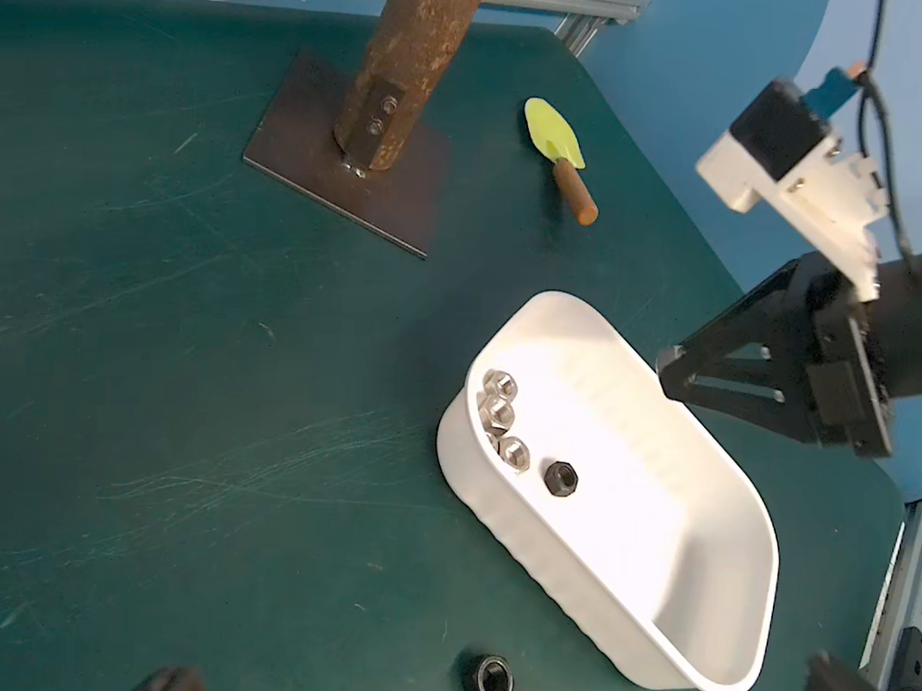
- the white storage box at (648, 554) lateral side vs the fingertips: Right
- end effector to the white storage box axial: 25 cm
